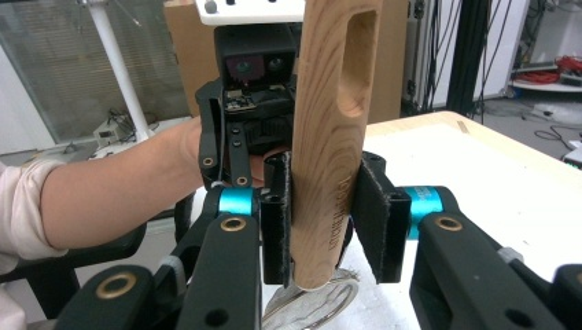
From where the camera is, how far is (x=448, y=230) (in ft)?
0.222

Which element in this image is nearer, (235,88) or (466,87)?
(235,88)

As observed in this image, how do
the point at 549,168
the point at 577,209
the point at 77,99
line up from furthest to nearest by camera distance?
the point at 77,99 > the point at 549,168 > the point at 577,209

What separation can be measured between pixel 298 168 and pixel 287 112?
0.339 ft

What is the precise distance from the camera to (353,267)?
1.059 feet

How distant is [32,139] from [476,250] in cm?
277.6

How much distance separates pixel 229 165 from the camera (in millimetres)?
160

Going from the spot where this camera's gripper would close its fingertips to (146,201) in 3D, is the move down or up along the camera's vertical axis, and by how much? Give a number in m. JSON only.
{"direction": "down", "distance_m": 0.029}

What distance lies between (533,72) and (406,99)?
1124 mm

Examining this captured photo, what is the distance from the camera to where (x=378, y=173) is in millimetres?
90

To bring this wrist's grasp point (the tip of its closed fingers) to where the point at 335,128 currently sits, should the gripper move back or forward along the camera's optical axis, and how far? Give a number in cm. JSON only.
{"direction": "back", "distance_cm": 2.8}

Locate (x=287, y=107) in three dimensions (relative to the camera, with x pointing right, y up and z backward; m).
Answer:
(-0.002, 0.037, -0.191)

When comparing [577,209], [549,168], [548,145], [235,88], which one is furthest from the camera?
[548,145]

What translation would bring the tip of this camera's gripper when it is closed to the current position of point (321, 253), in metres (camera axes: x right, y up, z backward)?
(0.003, -0.024, 0.002)

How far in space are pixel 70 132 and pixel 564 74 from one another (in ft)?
11.850

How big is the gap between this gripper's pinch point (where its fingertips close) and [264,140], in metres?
0.087

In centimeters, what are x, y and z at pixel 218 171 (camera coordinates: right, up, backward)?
(-3.7, -0.3, -15.7)

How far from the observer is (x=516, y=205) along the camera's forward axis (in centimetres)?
37.8

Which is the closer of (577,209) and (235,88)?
(235,88)

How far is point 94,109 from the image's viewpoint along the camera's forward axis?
2040 millimetres

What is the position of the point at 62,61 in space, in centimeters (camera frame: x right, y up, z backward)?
(-144.8, 66.4, -187.9)

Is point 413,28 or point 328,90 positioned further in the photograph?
point 413,28

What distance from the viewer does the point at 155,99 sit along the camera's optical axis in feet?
6.871

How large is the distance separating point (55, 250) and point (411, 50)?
2075 mm

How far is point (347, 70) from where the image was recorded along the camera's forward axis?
86 mm

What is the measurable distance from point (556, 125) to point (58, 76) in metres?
3.212

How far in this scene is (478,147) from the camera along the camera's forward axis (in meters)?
0.515
